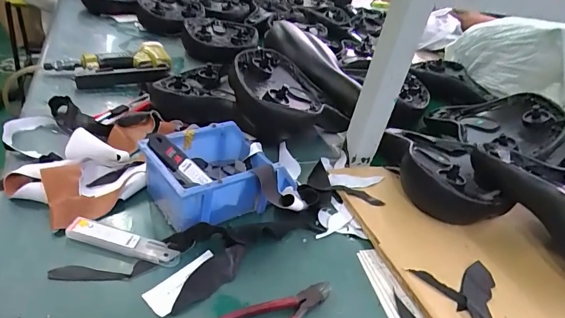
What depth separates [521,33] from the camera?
998 mm

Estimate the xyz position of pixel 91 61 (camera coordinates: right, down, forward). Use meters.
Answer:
(-0.370, -0.189, 0.721)

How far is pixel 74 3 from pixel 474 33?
1.133 meters

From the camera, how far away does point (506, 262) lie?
528mm

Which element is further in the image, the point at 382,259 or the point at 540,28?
the point at 540,28

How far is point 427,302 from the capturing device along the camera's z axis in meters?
0.435

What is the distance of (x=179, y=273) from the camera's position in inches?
15.73

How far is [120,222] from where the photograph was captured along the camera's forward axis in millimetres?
454

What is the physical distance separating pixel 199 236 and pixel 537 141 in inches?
23.62

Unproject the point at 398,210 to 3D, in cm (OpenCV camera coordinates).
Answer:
(16.5, 7.4, 55.5)

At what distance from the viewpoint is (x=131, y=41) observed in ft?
3.019

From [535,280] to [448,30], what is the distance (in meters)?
0.993

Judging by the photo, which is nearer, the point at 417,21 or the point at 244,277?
the point at 244,277

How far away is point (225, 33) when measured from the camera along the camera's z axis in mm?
953

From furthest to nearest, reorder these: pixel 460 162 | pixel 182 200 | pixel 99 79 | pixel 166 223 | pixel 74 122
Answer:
pixel 99 79 → pixel 460 162 → pixel 74 122 → pixel 166 223 → pixel 182 200

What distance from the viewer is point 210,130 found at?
519mm

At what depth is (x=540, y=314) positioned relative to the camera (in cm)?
46.0

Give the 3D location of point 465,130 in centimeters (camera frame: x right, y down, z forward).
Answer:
(34.9, -5.3, 74.9)

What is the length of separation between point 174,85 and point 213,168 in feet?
0.681

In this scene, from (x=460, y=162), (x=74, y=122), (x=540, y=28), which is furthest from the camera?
(x=540, y=28)

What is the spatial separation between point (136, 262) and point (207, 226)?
86mm

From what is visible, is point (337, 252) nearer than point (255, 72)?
Yes

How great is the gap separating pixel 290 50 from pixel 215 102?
160mm
